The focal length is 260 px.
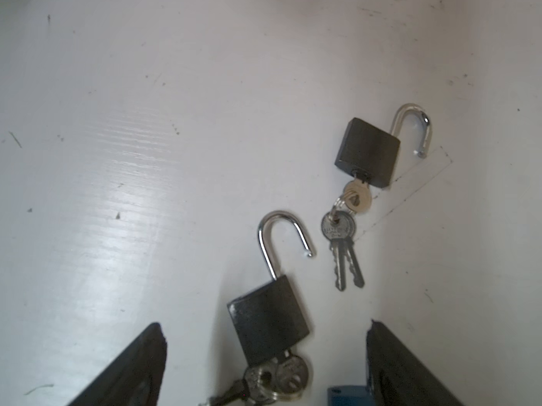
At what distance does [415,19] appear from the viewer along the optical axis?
187 mm

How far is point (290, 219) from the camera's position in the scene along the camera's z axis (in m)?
0.144

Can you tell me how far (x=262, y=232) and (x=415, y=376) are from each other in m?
0.086

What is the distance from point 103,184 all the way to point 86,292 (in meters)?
0.052

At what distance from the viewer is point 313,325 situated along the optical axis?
0.136m

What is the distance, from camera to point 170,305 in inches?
5.17

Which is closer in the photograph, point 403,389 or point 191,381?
point 403,389

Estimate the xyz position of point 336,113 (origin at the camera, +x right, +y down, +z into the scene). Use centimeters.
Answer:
(4.2, -5.4, 16.3)

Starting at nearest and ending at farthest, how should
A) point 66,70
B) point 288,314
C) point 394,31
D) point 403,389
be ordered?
point 403,389 → point 288,314 → point 66,70 → point 394,31

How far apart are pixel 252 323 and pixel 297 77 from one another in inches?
5.44

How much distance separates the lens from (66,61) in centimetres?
15.2

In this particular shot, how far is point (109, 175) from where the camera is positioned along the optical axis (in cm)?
14.1

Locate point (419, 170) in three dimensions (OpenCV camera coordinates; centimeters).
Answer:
(9.2, -1.9, 16.1)

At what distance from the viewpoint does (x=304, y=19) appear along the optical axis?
176 millimetres

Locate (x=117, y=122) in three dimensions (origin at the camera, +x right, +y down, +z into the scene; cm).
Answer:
(-8.9, -4.4, 14.7)

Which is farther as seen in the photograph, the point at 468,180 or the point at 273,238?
the point at 468,180

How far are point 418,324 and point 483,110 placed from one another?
14.1 centimetres

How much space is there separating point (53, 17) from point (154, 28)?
0.205ft

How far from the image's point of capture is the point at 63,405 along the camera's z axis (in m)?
0.119

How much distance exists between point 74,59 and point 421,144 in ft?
0.722

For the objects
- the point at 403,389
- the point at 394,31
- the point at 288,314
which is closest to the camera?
the point at 403,389

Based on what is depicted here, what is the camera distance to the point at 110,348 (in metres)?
0.125

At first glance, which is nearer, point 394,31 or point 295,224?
point 295,224
